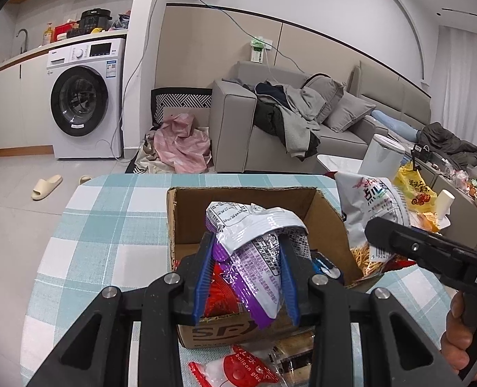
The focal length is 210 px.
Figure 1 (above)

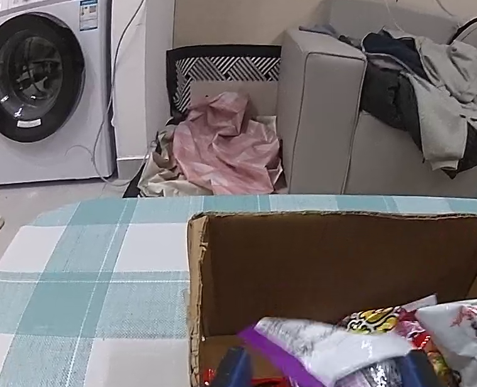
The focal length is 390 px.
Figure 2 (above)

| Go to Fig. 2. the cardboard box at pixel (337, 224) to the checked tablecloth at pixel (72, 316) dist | 257 millimetres |
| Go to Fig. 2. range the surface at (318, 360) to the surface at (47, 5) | 1749 millimetres |
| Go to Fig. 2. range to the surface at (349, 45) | 1629 millimetres |
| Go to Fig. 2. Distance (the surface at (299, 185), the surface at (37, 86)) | 1330 millimetres |
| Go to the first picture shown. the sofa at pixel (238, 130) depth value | 1464 millimetres |
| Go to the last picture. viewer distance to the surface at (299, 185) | 1566 millimetres |
